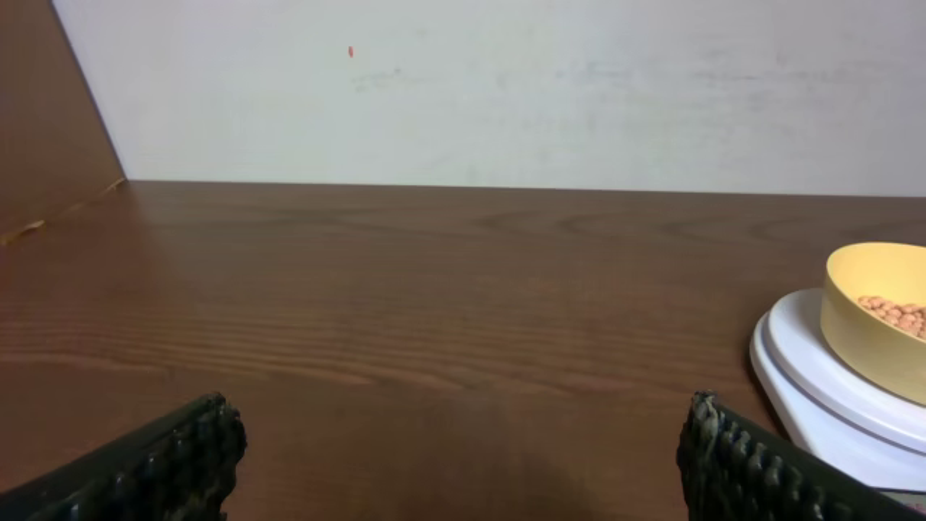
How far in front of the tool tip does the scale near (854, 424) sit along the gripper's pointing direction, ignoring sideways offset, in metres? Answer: About 0.123 metres.
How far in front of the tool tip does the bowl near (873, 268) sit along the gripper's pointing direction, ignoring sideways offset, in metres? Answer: About 0.205 metres.
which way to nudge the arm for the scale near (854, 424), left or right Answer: Right.
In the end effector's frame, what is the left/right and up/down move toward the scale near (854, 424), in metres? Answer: Right: 0.216 metres and down: 0.124 metres.
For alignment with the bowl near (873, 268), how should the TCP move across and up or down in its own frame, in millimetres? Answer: Right: 269 millimetres and down: 68 millimetres.
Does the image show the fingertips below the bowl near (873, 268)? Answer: Yes.
